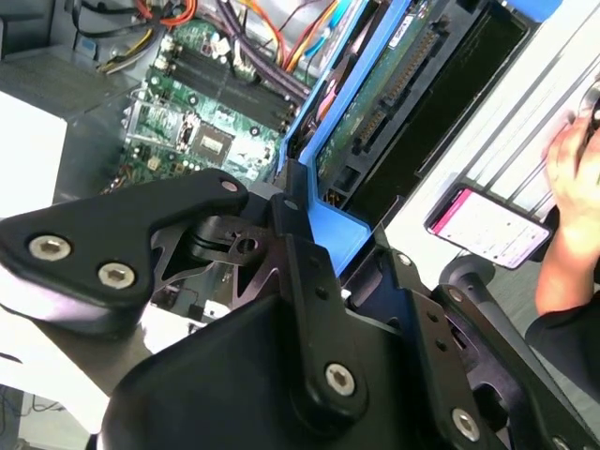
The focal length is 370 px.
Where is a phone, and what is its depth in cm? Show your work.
Location: (487, 226)
Opposite edges: (477, 254), (501, 206)
Span in pixels = √((501 − 477)² + (254 − 206)²) = 54 px
Actual span ≈ 7.5 cm
Distance = focal length × actual span ÷ span in pixels = 370 × 7.5 ÷ 54 = 51.4 cm
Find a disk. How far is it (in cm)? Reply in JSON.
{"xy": [394, 84], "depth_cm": 12.0}
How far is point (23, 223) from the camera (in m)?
0.066
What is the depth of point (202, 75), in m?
0.389
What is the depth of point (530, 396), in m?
0.086
